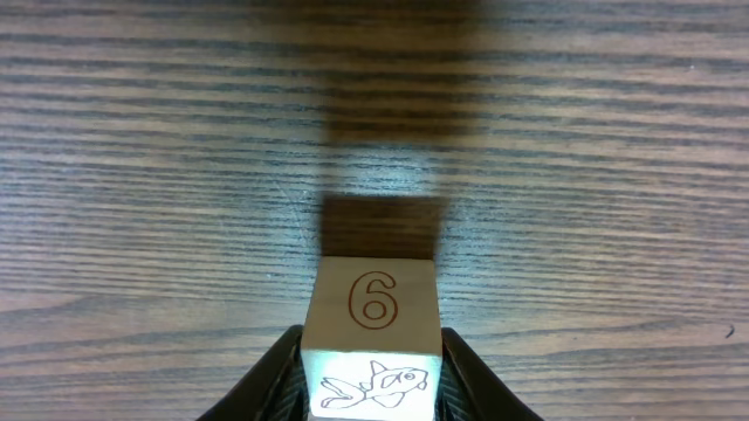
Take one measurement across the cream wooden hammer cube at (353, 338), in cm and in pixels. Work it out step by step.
True size ≈ 3.0 cm
Edge pixels: (302, 337), (440, 341)
Size in the image = √((440 - 302)² + (341 - 337)²) = 138 px
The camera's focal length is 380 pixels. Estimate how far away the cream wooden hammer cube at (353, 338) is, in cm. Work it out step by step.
Depth = focal length × true size / size in the image = 380 × 3.0 / 138 = 8.3 cm
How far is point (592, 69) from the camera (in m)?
0.07
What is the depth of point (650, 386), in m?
0.13
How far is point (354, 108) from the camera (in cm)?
8.0
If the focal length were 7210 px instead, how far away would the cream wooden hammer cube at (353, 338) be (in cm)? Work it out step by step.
Depth = focal length × true size / size in the image = 7210 × 3.0 / 138 = 156.7 cm
